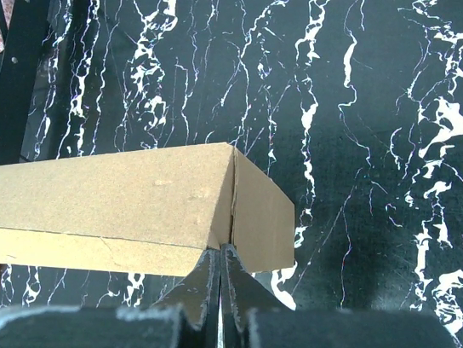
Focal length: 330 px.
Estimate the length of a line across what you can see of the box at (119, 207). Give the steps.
Real span ≈ 6.4 cm
Opposite edges: (116, 153), (123, 271)
Span in the image = sqrt((123 - 116)^2 + (271 - 153)^2) = 118 px
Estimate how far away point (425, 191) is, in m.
0.290
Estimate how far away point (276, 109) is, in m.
0.355
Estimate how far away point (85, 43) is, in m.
0.482
